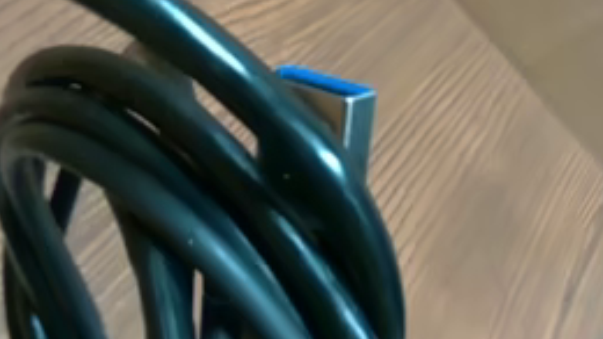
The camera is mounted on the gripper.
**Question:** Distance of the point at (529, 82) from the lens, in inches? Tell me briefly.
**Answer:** Looks like 31.6 inches.

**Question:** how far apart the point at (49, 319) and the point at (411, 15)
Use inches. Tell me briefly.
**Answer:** roughly 25.2 inches

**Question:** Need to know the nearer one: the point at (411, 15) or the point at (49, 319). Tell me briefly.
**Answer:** The point at (49, 319), I think.

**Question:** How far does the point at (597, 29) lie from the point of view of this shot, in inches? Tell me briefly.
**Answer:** 29.5 inches.

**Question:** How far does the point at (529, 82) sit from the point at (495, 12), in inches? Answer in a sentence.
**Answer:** It's about 3.1 inches.

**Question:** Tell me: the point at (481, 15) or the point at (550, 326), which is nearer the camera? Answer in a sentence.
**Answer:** It looks like the point at (550, 326) is nearer.

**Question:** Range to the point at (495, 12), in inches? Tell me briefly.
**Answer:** About 30.8 inches from the camera.

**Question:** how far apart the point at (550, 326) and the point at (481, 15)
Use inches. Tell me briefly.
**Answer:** Roughly 12.7 inches in a straight line.

